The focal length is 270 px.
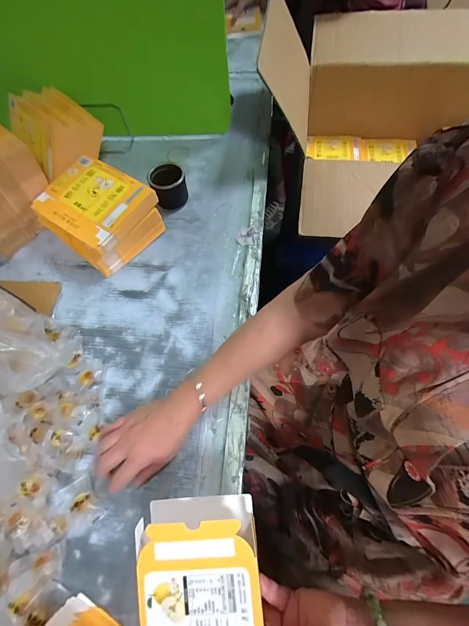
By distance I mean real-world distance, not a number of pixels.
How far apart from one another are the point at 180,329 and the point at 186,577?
0.282 m

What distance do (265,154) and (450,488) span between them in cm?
60.1

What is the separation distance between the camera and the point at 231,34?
778mm

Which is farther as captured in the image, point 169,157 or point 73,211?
point 169,157

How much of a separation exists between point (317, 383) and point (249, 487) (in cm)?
31.4

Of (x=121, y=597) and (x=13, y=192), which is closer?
(x=121, y=597)

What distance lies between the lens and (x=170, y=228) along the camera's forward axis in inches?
20.13

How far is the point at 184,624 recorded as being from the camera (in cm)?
23.5

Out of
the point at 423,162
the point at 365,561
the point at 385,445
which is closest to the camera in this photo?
the point at 423,162

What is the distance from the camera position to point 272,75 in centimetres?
62.6

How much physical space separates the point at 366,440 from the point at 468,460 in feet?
0.267

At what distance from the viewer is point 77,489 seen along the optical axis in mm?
337

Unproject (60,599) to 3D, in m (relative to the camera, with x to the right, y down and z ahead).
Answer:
(-0.191, 0.314, 0.301)

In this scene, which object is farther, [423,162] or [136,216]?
[136,216]

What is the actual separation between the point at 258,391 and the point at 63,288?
0.376m

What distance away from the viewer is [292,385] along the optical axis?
0.454m

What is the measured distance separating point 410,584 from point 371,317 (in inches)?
12.85

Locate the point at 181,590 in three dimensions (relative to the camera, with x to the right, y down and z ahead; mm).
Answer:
(-46, 239, 237)

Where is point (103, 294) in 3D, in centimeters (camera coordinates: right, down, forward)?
(-22.2, -3.2, 46.3)

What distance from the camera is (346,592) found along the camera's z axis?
37.9 centimetres

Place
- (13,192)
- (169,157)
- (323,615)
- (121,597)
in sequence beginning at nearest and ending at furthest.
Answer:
1. (323,615)
2. (121,597)
3. (13,192)
4. (169,157)

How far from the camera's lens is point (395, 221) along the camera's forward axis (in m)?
0.197

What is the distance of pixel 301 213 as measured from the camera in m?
0.504
